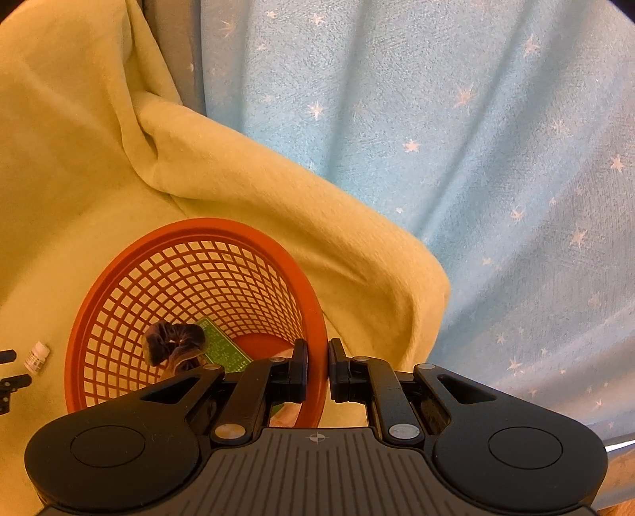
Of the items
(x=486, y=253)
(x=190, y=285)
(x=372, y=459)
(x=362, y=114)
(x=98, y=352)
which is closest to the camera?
(x=372, y=459)

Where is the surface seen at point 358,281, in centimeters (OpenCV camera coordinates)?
(4.2, 0.5, 27.9)

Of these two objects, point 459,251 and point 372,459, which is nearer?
point 372,459

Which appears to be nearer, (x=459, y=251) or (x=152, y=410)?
(x=152, y=410)

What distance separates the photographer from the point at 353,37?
8.96 inches

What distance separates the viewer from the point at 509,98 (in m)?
0.208

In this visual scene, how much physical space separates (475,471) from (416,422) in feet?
0.062

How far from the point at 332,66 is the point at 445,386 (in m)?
0.335

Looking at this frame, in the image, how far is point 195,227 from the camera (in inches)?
6.59

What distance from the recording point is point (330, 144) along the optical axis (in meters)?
0.353

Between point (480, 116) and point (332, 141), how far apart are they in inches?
7.29

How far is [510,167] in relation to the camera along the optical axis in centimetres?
26.1

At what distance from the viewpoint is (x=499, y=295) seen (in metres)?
0.363

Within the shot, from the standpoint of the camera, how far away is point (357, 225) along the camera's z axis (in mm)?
251

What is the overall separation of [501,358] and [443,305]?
19.6 cm

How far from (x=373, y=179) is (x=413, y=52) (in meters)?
0.162

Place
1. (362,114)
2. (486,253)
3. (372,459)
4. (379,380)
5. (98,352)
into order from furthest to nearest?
(486,253) → (362,114) → (98,352) → (379,380) → (372,459)

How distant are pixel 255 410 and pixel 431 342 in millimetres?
274

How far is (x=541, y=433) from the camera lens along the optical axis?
0.045 m

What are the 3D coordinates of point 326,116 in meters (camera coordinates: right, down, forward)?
(0.015, -0.199, 0.326)

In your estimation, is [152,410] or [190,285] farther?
[190,285]

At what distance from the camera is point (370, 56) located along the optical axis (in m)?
0.217

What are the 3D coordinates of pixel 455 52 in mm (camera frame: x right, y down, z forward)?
(126, -199, 181)
